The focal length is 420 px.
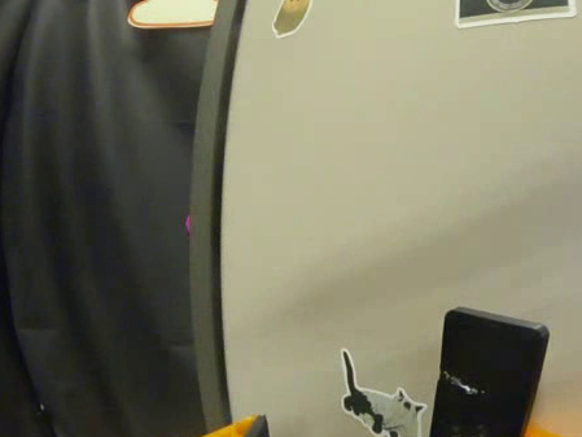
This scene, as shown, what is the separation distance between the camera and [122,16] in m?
0.590

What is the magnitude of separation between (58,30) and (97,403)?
0.719 m

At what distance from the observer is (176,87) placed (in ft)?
1.997

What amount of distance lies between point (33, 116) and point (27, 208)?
0.536 ft

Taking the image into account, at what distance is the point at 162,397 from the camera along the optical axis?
0.632 metres

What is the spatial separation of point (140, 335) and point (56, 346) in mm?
158

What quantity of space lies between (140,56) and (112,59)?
0.050m

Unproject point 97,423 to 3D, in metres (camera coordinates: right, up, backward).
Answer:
(-0.372, -0.400, -0.606)

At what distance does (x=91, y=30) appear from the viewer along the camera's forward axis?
0.578m

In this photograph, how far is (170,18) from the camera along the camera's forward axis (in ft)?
1.947

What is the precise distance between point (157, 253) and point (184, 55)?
35.4 centimetres

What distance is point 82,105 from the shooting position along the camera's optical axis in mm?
587

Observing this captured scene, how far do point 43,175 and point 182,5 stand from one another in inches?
14.76

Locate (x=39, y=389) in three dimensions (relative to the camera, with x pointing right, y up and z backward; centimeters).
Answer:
(-45.7, -31.5, -56.5)

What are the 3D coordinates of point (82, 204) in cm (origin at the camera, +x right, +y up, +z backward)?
(-33.3, 2.9, -59.8)

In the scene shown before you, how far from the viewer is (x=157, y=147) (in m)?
0.613

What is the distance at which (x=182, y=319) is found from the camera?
24.88 inches

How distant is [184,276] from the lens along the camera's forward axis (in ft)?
2.067
